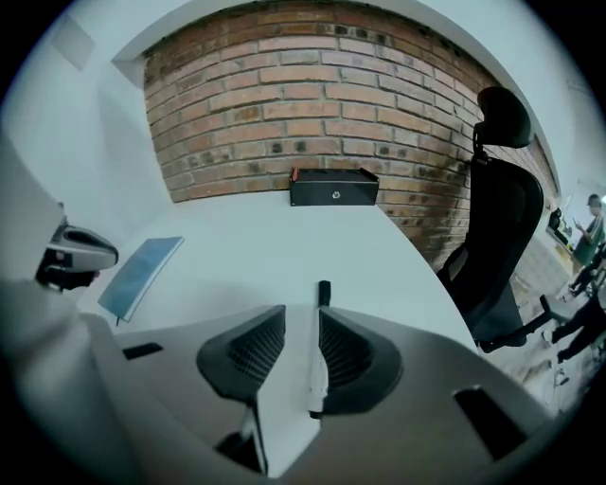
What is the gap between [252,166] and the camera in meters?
0.45

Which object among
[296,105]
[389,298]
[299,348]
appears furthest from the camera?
[296,105]

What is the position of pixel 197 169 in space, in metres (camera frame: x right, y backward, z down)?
(-0.393, -0.435, -0.260)

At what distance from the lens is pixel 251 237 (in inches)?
11.12

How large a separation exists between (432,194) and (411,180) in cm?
15.3

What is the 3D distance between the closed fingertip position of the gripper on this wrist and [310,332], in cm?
6.3

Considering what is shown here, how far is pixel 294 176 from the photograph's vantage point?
1.148 ft

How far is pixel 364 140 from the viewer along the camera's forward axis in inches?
15.72

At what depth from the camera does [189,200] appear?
50.5 centimetres

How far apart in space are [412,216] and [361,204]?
390mm

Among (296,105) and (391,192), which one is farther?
(391,192)

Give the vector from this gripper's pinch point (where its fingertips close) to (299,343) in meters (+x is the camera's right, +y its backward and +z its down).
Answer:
(0.004, -0.026, 0.059)

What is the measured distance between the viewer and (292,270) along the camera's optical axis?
0.21 m

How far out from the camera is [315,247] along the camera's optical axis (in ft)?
0.83

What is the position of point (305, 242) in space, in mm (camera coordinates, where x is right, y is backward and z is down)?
(5, -263, 8)

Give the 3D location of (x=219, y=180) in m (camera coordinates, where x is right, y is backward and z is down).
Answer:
(-0.309, -0.468, -0.216)

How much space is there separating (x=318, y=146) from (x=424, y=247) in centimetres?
79.1

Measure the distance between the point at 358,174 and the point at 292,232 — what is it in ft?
0.95

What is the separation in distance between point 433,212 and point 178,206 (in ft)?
3.73

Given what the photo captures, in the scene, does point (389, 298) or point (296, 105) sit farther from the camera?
point (296, 105)

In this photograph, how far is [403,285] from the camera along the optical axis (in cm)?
17.9

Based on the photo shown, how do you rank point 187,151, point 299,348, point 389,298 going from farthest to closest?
point 187,151, point 389,298, point 299,348

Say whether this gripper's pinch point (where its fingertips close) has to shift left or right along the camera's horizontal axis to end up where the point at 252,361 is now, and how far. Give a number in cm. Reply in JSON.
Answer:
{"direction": "left", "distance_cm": 2.1}

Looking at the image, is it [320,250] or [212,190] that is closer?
[320,250]

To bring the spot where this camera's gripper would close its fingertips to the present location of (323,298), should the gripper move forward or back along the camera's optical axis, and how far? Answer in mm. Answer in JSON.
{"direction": "forward", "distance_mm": 53}

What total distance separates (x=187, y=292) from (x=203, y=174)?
465 mm

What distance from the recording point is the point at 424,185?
1.561ft
